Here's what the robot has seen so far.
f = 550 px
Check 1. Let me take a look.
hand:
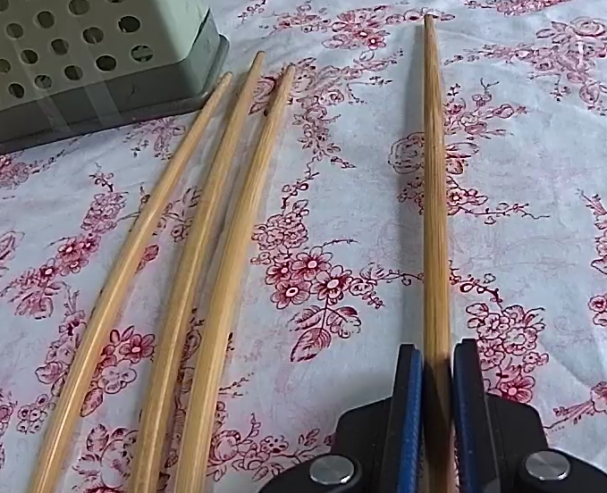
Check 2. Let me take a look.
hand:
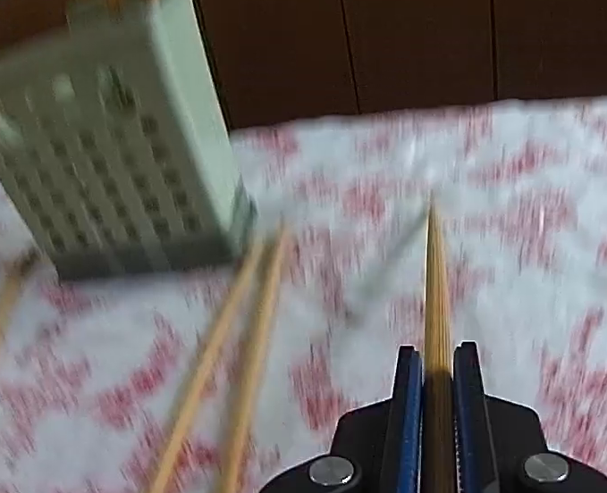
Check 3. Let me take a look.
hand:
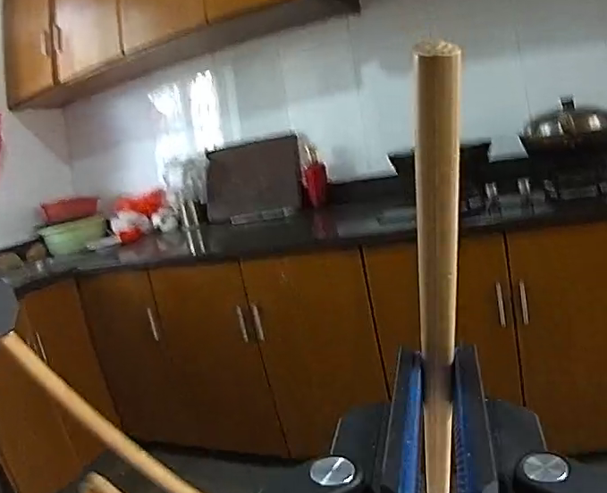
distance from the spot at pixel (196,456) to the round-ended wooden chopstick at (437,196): 204.3 centimetres
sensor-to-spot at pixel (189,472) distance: 183.4 centimetres
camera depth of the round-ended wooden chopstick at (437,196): 9.3 centimetres
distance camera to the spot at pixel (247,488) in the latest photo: 167.5 centimetres
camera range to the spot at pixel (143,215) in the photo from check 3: 230.9 centimetres
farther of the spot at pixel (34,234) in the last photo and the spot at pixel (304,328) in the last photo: the spot at pixel (34,234) in the last photo
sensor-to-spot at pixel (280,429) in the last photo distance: 169.4 centimetres
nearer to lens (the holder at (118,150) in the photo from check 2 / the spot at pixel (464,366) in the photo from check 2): the spot at pixel (464,366) in the photo from check 2
